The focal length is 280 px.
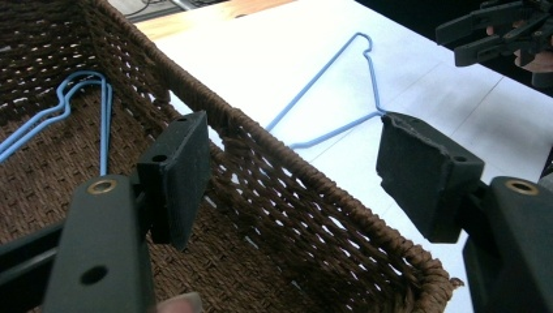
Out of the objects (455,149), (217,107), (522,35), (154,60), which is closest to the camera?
(455,149)

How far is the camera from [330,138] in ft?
1.110

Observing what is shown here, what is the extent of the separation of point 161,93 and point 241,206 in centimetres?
11.7

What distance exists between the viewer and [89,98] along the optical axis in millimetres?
315

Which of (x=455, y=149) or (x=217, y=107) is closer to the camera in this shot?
(x=455, y=149)

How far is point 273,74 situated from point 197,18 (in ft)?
0.737

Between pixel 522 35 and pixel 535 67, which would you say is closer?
pixel 522 35

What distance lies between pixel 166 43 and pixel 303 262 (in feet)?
1.209

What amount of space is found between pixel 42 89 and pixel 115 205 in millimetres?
324

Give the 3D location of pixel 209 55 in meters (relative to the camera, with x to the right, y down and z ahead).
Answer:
(-0.096, -0.147, 0.411)

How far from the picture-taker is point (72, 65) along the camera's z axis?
30.7 centimetres

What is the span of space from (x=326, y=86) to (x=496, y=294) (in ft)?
1.210

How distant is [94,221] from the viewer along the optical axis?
6.2 centimetres

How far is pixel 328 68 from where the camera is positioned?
17.15 inches

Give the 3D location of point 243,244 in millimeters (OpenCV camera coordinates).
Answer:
(-27, 75, 238)

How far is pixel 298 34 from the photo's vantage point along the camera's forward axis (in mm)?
492

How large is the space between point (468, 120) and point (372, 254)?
14.08 inches

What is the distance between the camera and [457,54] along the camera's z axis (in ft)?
1.015

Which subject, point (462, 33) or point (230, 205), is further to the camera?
point (462, 33)

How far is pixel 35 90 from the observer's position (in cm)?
29.5

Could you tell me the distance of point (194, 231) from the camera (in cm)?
23.9

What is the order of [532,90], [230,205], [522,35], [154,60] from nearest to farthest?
[154,60] < [230,205] < [522,35] < [532,90]

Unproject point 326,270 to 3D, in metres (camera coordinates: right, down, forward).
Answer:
(0.033, 0.073, 0.180)
